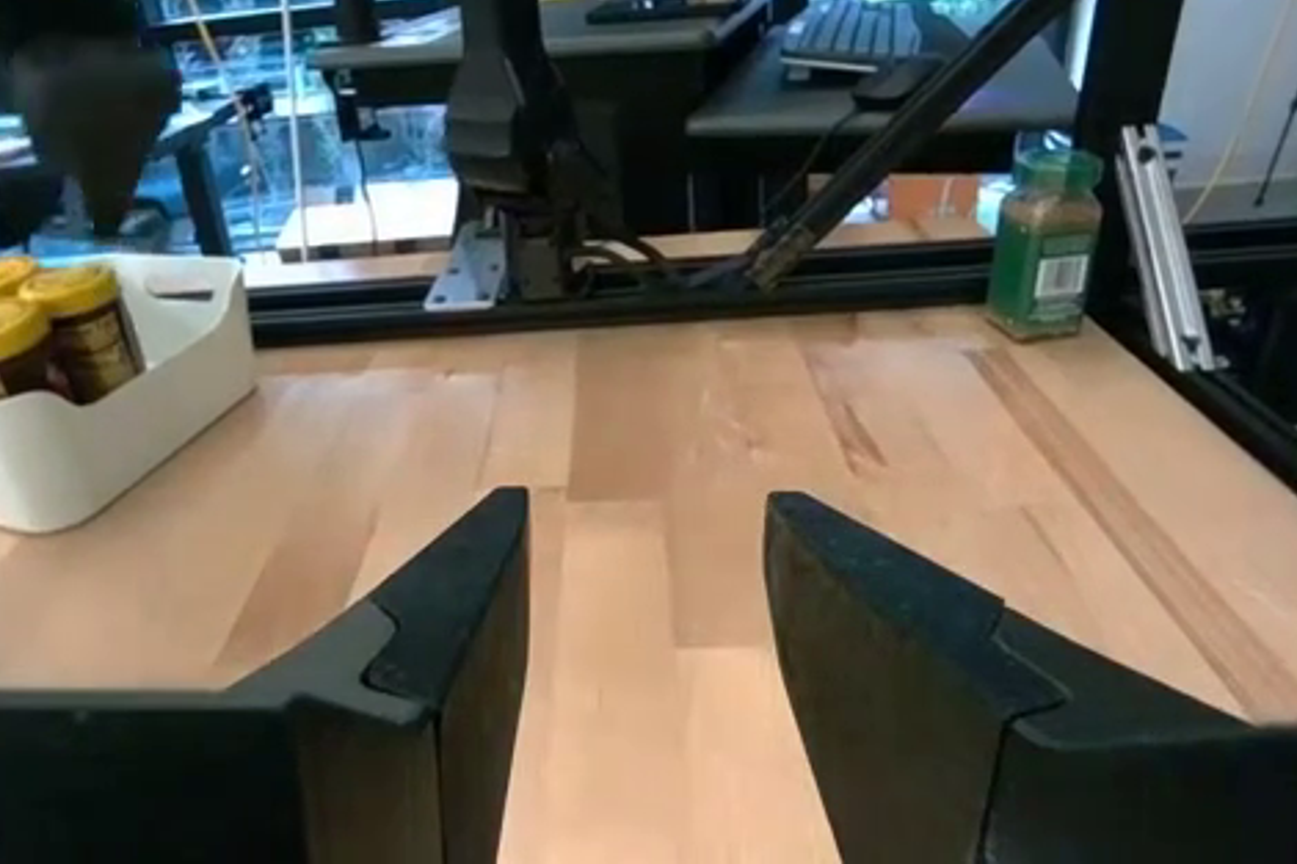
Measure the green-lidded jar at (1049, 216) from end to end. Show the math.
Actual size ≈ 11.0 cm
Edges: (1028, 337), (1062, 150)
Apparent size = √((1062 - 1028)² + (337 - 150)²) = 190 px
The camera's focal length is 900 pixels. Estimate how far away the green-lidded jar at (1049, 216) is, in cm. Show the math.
Distance from the camera = focal length · actual size / apparent size = 900 · 11.0 / 190 = 52.1 cm
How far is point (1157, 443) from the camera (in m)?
0.433
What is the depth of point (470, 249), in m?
0.689
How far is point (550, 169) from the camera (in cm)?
57.1
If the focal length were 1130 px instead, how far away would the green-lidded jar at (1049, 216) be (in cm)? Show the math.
Distance from the camera = focal length · actual size / apparent size = 1130 · 11.0 / 190 = 65.4 cm
